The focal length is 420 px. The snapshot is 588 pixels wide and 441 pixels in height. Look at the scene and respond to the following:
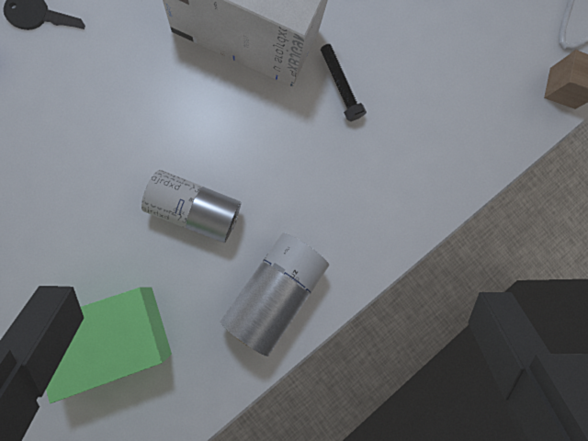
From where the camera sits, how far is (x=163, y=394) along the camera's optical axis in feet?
0.775

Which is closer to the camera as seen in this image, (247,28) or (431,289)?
(247,28)

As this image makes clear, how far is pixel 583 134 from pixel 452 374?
0.708 m

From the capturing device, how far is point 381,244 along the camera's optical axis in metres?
0.265

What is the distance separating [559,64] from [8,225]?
36.7 cm

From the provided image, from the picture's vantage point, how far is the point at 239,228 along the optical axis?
10.06 inches

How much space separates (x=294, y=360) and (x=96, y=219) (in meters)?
0.144

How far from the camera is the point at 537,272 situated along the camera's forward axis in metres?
0.977

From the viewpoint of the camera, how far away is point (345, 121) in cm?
27.5

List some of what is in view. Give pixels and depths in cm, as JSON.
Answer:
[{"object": "battery", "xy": [275, 294], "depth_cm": 22.0}, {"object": "key", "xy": [36, 15], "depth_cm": 25.8}, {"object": "bolt", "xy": [343, 84], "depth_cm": 26.8}, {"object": "block", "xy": [111, 344], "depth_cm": 20.9}]

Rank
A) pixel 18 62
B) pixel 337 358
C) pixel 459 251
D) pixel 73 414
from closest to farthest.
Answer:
pixel 73 414 → pixel 18 62 → pixel 337 358 → pixel 459 251

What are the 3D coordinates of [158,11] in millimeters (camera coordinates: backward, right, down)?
(-271, -88, -135)

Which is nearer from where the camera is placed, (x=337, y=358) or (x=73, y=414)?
(x=73, y=414)

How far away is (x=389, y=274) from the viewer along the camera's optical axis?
262 millimetres

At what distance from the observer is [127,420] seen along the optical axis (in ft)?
0.761

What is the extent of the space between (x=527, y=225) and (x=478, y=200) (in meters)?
0.837

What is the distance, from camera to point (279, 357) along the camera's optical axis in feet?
0.809

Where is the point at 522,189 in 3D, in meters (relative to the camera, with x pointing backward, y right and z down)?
(-1.005, 0.549, -0.074)
